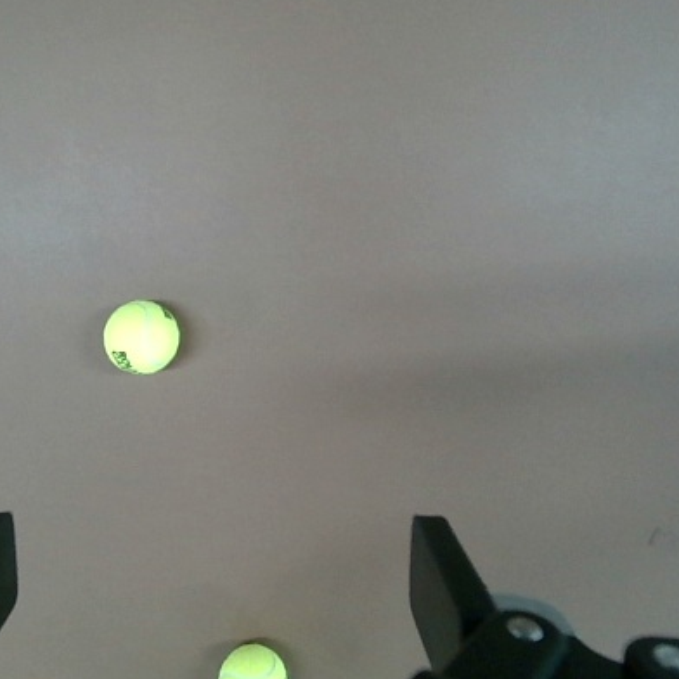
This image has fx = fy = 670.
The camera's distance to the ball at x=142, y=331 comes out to 596 mm.
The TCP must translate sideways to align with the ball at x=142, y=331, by 90 mm left.
